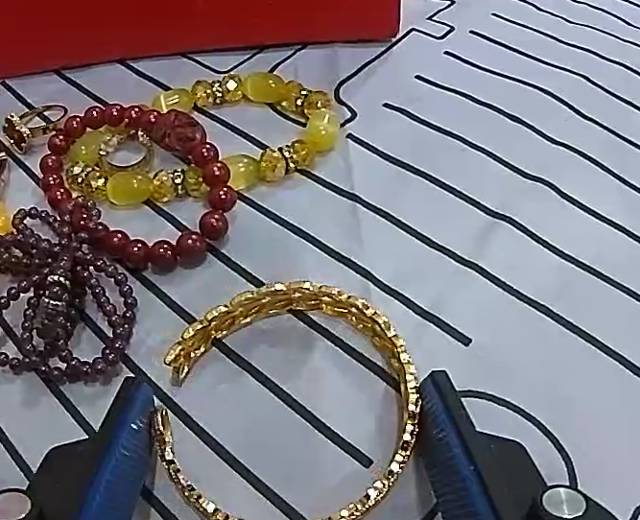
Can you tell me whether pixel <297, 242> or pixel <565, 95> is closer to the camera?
Pixel <297, 242>.
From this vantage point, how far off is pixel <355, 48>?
204 millimetres.
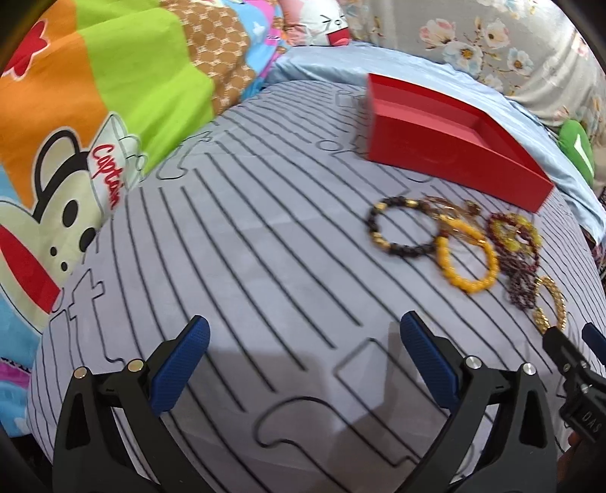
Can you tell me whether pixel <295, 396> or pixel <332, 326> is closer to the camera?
Pixel <295, 396>.
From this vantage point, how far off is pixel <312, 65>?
393 millimetres.
